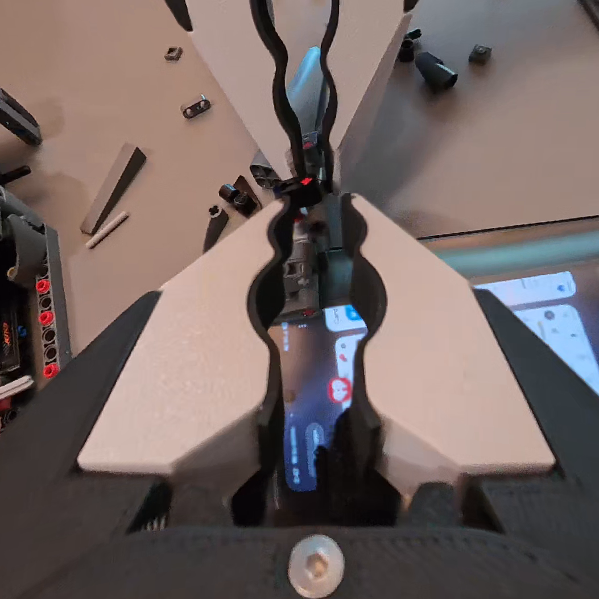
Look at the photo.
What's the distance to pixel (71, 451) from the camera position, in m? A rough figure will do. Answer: 0.07 meters
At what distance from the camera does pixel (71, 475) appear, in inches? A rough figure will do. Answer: 3 inches
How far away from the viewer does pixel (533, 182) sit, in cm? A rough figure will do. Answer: 18 centimeters
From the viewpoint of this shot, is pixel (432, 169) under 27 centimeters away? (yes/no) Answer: yes
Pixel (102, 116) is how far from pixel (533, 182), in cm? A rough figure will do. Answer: 22 centimeters
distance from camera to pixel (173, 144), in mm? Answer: 231 millimeters
